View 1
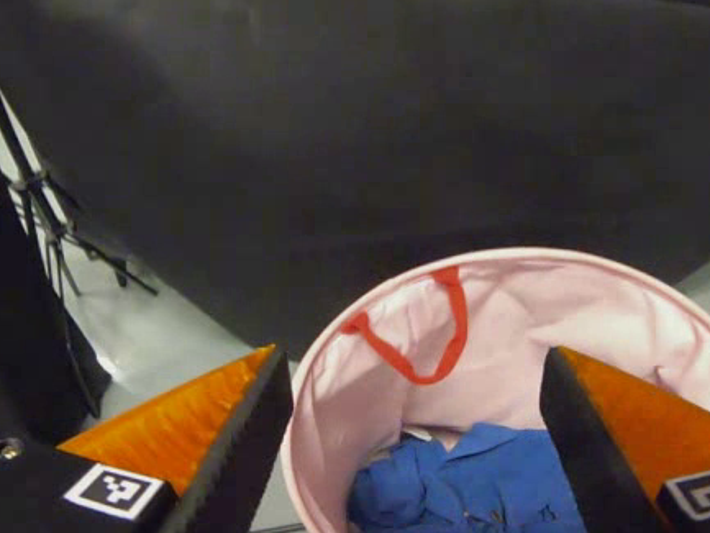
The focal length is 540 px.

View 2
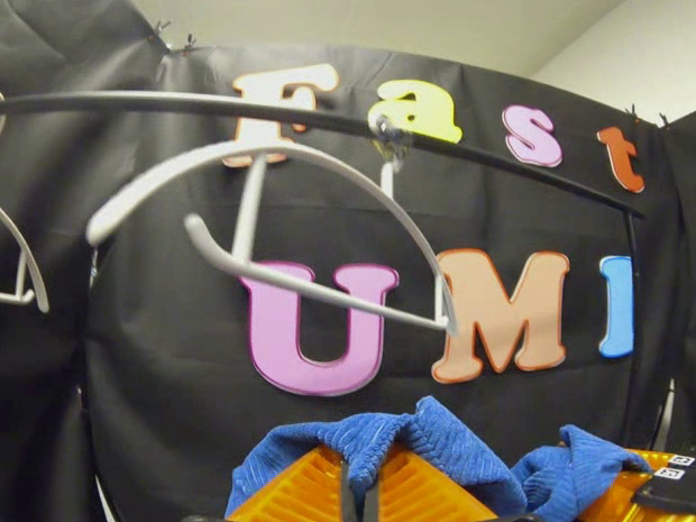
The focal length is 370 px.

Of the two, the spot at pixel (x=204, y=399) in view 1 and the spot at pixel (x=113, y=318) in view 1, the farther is the spot at pixel (x=113, y=318) in view 1.
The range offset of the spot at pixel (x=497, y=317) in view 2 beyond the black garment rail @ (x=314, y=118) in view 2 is 38.8 cm.
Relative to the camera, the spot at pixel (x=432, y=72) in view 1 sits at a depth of 49.1 cm.
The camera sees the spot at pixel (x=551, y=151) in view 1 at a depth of 57.0 cm.
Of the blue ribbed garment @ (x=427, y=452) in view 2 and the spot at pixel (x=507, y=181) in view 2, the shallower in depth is the blue ribbed garment @ (x=427, y=452) in view 2.
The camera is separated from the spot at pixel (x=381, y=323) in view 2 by 63.7 cm.
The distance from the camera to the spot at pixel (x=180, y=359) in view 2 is 58.7 cm.
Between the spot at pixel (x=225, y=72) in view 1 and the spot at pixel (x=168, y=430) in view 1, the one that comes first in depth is the spot at pixel (x=168, y=430) in view 1.
